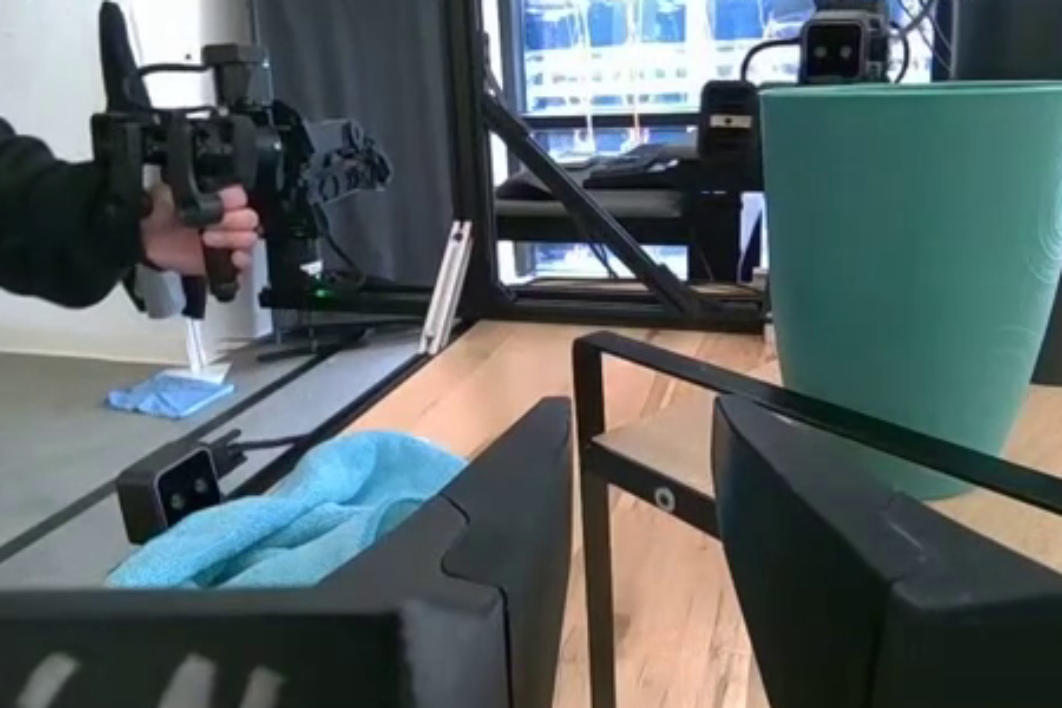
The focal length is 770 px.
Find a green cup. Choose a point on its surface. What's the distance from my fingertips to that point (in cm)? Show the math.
Where the fingertips would meet: at (653, 427), depth ≈ 10.9 cm
Green cup: at (919, 274), depth ≈ 16.9 cm
Ahead = object depth − fingertip depth = 16.9 − 10.9 = 6.0 cm
Right of the fingertips ≈ 6.5 cm
Down from the fingertips ≈ -2.3 cm
Total distance = √(ahead² + right² + down²) = √(6.0² + 6.5² + (-2.3)²) = 9.1 cm
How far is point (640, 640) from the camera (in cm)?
35.5
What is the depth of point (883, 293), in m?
0.173
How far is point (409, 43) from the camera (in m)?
3.549
